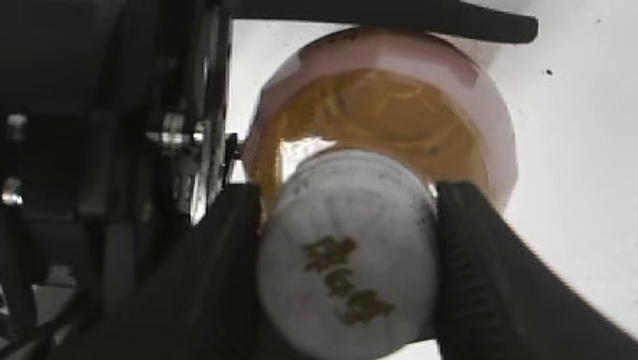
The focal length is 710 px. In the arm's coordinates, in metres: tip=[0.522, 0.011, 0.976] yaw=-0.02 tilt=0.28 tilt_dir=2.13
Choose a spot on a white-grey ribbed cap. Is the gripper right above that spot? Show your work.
White-grey ribbed cap: at (348, 268)
Spot straight below the gripper: (352, 237)
Gap right in the image ≈ 0.001 m
Gap up in the image ≈ 0.002 m
Image right, in the arm's axes = (cos(yaw), sin(yaw)) = (cos(-0.02), sin(-0.02)) = (1.000, -0.020)
Image up, in the arm's axes = (-sin(yaw), cos(yaw)) = (0.020, 1.000)
Move = gap right × image right + gap up × image up = 0.001 × (1.000, -0.020) + 0.002 × (0.020, 1.000) = (0.001, 0.002) m
New position = tip + move = (0.522, 0.011) + (0.001, 0.002) = (0.523, 0.013) m
Distance to move = √(0.001² + 0.002²) = 0.002 m
Lined up (within 0.02 m)? 0.002 < 0.02, so yes
